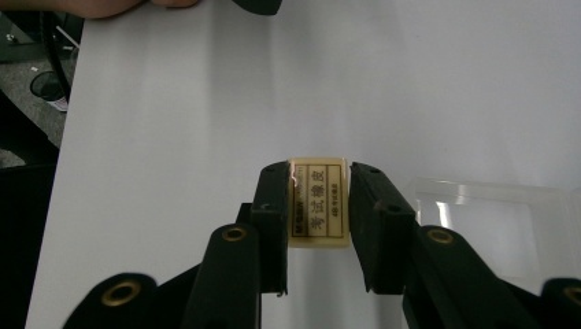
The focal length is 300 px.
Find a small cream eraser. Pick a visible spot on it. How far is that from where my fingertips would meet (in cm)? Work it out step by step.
Where the fingertips would meet: pixel (313, 181), depth ≈ 11.2 cm
Small cream eraser: pixel (317, 181), depth ≈ 9.3 cm
Forward = object depth − fingertip depth = 9.3 − 11.2 = -1.9 cm
Right of the fingertips ≈ 0.0 cm
Down from the fingertips ≈ -0.1 cm
Straight-line distance = √(forward² + right² + down²) = √((-1.9)² + 0.0² + (-0.1)²) = 1.9 cm
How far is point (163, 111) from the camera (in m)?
0.181
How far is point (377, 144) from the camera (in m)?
0.171
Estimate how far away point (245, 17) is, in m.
0.207
